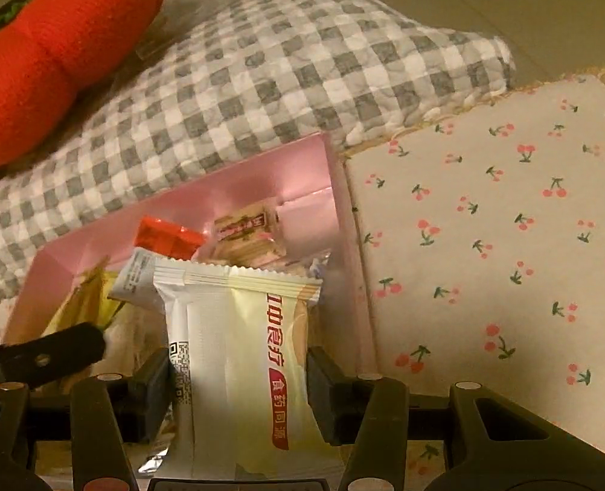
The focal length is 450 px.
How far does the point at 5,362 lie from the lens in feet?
0.363

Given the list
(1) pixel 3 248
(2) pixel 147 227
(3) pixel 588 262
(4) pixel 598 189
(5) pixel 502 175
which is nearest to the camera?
(3) pixel 588 262

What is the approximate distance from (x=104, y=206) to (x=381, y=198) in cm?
22.3

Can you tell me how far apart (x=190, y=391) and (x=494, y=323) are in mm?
147

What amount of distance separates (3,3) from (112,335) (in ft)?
5.589

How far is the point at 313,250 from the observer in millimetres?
272

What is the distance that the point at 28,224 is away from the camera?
0.360 meters

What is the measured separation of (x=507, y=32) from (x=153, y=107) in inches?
39.59

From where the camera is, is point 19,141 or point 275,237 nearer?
point 275,237

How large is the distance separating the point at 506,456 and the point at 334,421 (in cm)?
4.4

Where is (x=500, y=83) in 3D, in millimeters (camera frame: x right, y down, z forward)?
(154, -121, 305)

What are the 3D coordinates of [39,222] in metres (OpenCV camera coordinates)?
(-0.236, -0.021, 0.358)

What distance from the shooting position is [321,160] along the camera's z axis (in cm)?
28.5

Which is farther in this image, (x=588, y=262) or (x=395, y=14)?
(x=395, y=14)

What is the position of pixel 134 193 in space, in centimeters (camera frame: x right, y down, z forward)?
(-13.3, -4.2, 34.2)

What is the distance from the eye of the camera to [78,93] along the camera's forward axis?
37.7 cm

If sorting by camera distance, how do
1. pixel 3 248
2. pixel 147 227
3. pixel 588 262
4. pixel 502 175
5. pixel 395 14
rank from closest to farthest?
pixel 588 262 → pixel 502 175 → pixel 147 227 → pixel 395 14 → pixel 3 248

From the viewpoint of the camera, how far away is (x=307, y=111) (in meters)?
0.315

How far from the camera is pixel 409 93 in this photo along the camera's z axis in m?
0.307

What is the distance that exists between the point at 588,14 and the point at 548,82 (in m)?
0.984

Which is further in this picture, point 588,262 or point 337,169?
point 337,169

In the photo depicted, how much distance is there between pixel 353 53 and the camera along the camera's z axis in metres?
0.309

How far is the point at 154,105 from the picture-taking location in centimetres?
34.8
